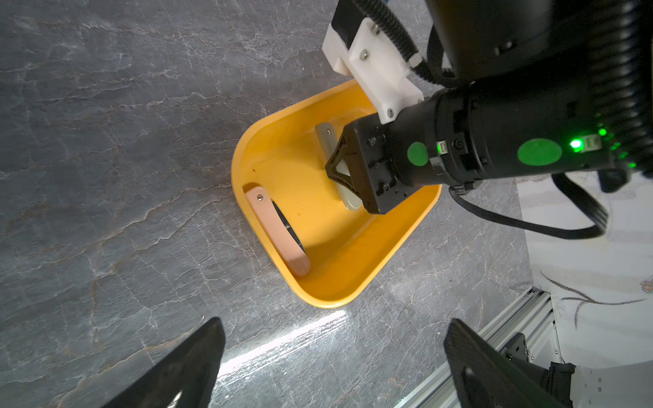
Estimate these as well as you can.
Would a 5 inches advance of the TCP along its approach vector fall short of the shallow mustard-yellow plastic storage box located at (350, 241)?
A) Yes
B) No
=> A
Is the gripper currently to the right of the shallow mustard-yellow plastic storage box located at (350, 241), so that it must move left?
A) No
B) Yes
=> A
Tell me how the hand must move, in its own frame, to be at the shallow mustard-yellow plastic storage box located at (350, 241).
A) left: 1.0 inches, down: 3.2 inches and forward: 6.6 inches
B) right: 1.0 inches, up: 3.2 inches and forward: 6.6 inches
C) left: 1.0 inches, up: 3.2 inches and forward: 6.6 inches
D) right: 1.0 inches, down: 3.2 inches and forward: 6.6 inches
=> D
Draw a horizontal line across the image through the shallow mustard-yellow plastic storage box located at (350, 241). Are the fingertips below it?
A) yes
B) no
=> A
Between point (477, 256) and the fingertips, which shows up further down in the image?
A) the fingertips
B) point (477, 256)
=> A
